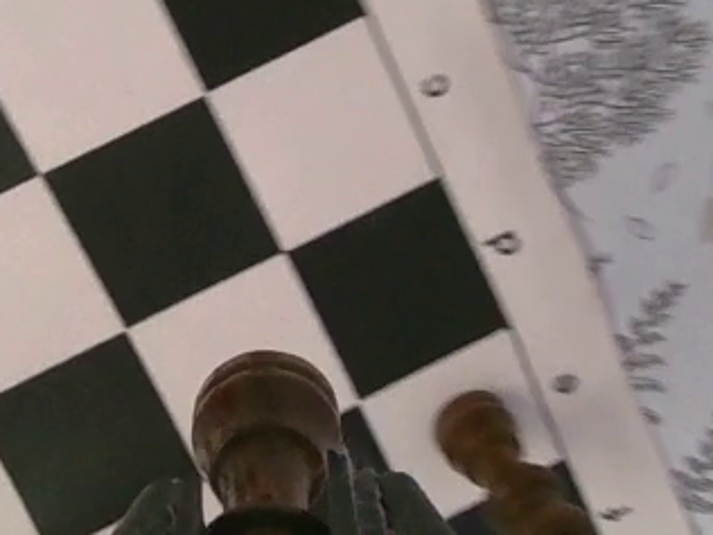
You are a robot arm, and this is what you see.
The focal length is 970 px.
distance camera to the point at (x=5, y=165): 18.7 cm
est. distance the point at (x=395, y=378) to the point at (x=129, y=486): 6.2 cm
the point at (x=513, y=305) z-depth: 21.8 cm
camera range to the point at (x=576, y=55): 20.7 cm
